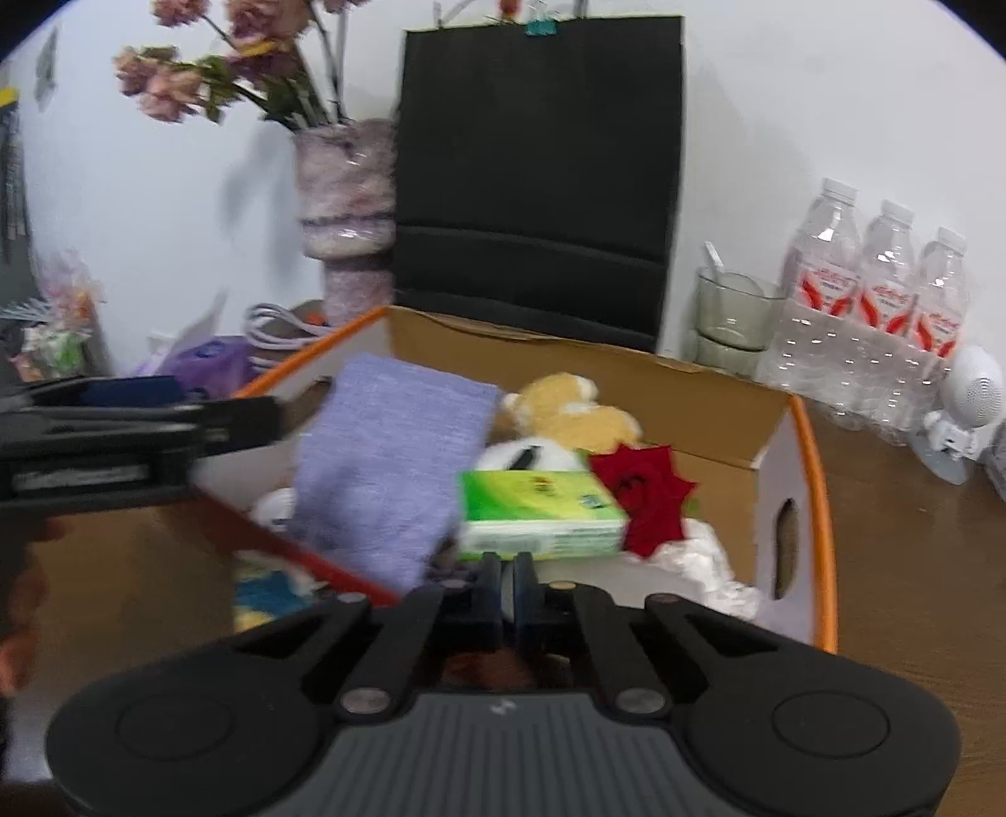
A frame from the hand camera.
> Along whichever side is longest, how long is the green tissue pack at pixel (x=546, y=515)? (Unit: centimetres)
6.6 centimetres.
> Work out whether the cardboard box at pixel (x=742, y=438) or the green tissue pack at pixel (x=546, y=515) is the more distant one.
The cardboard box.
